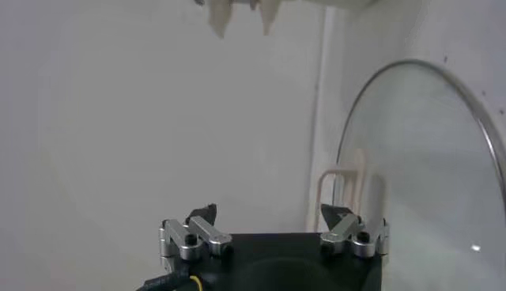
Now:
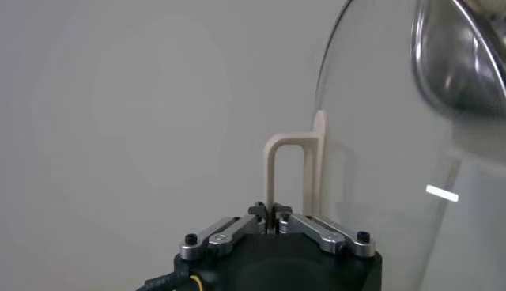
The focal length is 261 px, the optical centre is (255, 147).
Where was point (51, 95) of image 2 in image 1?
out of view
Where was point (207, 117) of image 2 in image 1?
[100, 82]
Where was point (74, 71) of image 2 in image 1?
out of view
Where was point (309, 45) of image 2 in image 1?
[178, 13]
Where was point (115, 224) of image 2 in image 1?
[27, 193]
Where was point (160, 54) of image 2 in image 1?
[53, 30]
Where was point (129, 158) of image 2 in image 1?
[35, 128]
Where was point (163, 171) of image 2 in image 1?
[67, 137]
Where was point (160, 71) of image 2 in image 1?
[54, 46]
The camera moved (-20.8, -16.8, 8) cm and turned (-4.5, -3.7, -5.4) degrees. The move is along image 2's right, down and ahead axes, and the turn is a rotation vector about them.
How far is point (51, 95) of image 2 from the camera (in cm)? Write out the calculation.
Same point in image 1: out of view, so can't triangulate
Estimated depth: about 55.6 cm
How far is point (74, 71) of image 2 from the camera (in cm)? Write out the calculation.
Same point in image 1: out of view, so can't triangulate
Estimated depth: about 53.7 cm
